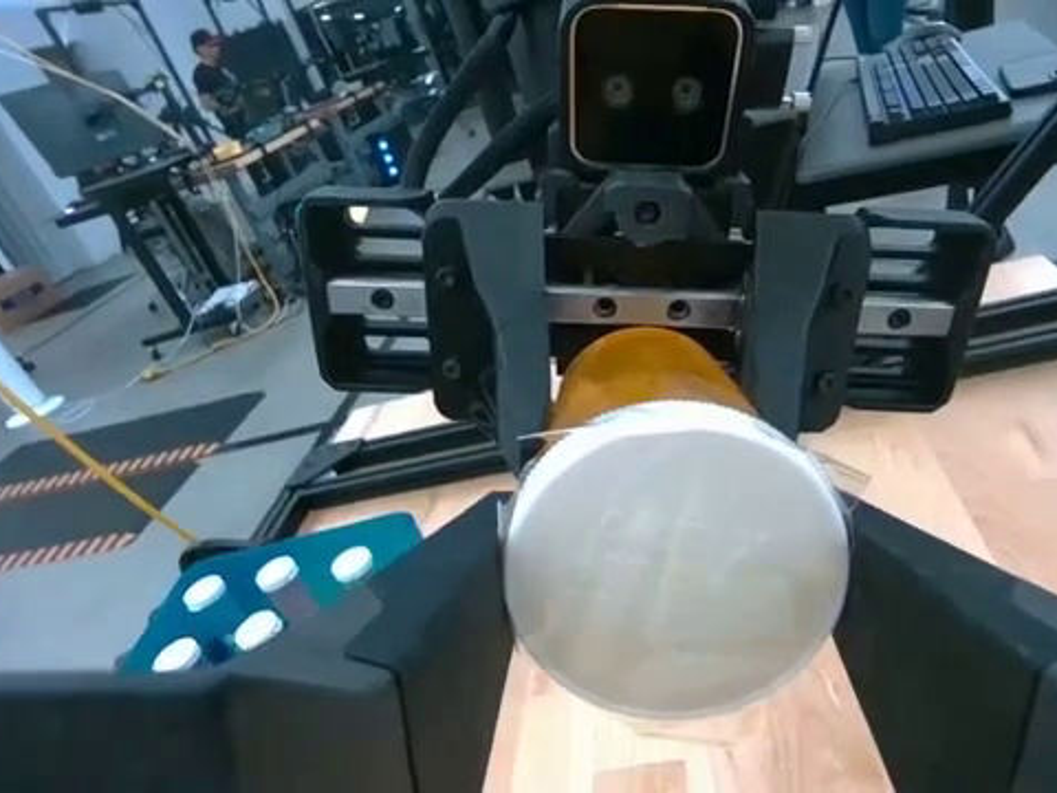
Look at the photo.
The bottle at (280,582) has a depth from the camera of 48.1 centimetres.
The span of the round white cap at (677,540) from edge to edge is 4.3 centimetres.
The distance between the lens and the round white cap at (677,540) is 8.8 centimetres.
